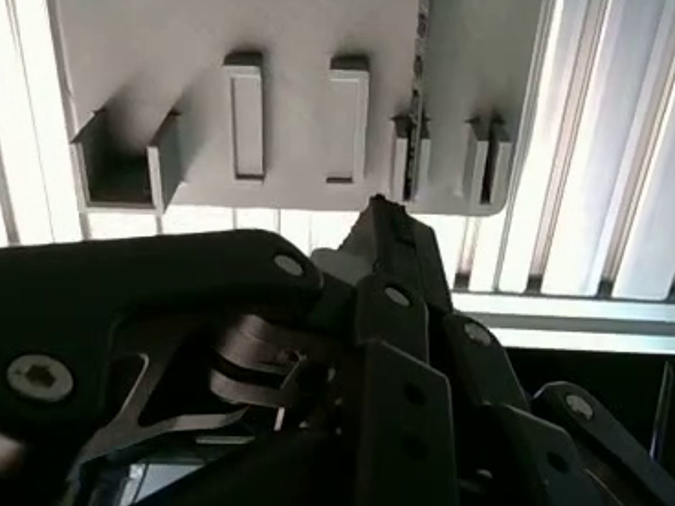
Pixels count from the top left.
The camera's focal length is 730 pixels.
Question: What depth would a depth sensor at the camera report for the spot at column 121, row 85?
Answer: 13.3 inches.

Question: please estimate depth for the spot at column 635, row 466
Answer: 4.4 inches.

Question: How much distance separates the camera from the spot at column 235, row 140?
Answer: 13.3 inches.

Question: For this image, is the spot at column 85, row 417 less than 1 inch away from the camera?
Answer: No.

